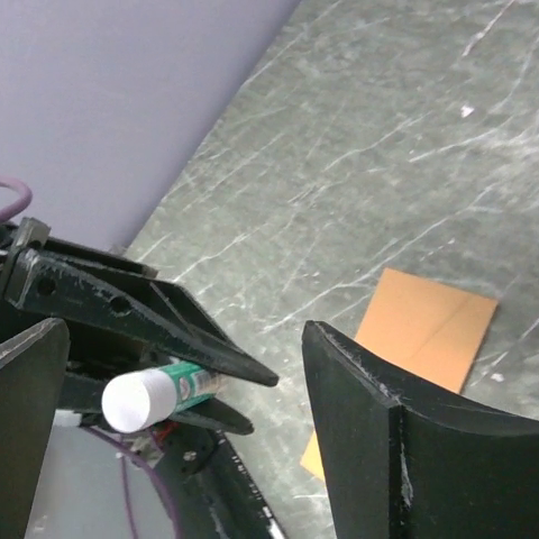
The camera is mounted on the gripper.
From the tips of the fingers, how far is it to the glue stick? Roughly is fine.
4 cm
